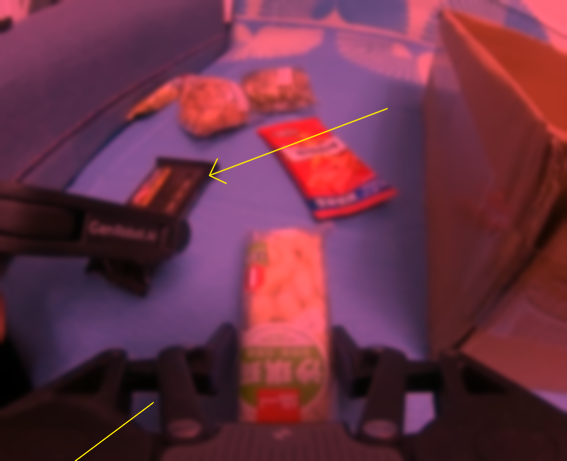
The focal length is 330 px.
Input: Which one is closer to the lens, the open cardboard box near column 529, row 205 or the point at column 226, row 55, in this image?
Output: The open cardboard box near column 529, row 205
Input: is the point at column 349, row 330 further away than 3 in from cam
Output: Yes
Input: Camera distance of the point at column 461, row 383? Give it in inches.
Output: 2.6 in
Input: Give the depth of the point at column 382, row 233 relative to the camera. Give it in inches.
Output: 8.7 in
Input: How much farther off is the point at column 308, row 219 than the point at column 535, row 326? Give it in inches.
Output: 5.1 in
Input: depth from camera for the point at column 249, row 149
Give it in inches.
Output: 11.6 in
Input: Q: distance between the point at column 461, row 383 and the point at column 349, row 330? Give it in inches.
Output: 4.2 in
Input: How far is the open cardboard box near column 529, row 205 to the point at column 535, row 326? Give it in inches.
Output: 2.3 in
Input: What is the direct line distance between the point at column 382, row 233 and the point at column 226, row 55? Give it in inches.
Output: 18.0 in
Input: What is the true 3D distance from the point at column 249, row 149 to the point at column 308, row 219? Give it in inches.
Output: 4.1 in
